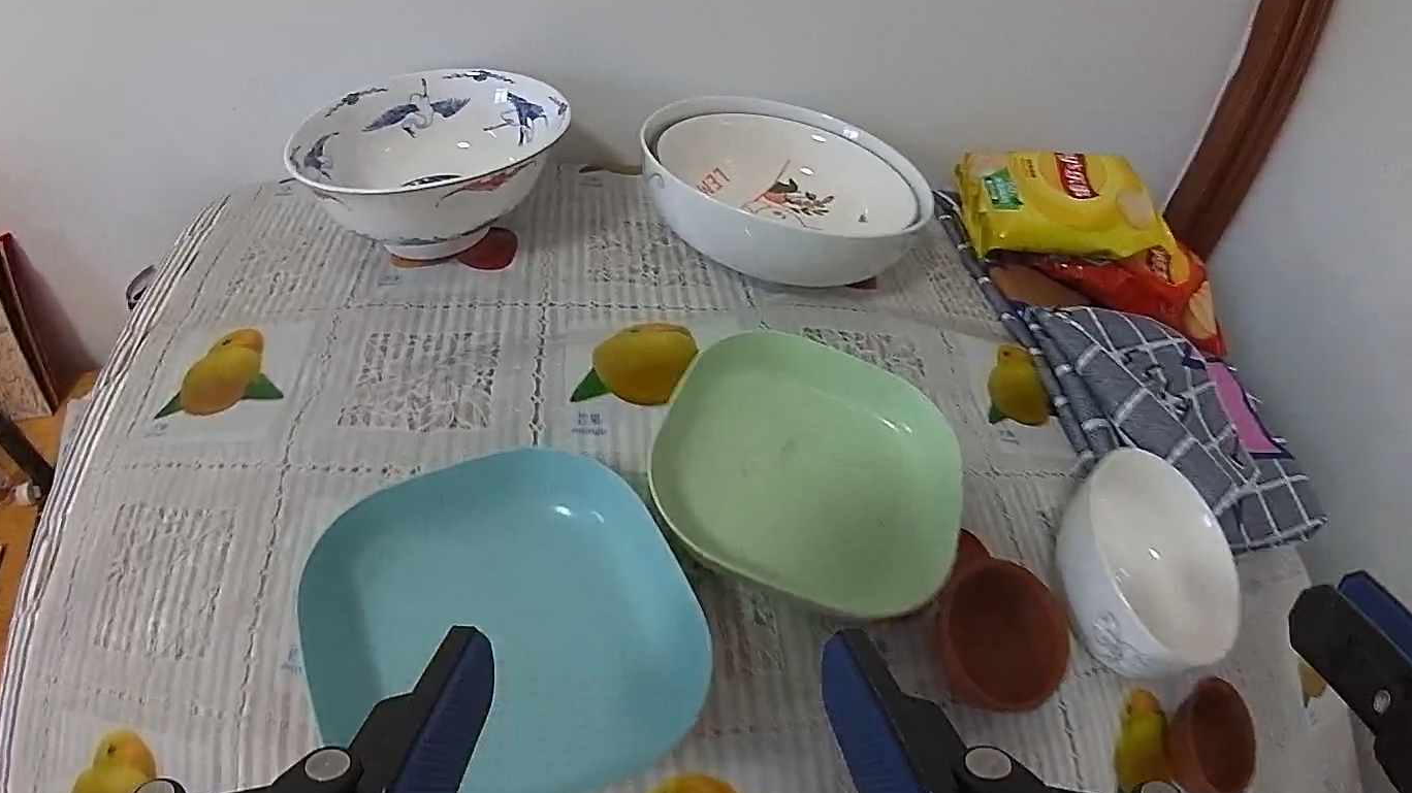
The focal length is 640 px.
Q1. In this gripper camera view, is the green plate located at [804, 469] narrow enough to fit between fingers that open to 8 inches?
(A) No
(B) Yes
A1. (B) Yes

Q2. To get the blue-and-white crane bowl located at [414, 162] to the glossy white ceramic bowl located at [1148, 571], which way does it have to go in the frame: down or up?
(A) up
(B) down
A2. (B) down

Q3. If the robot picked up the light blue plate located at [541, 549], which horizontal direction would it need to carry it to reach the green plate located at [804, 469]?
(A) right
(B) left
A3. (A) right

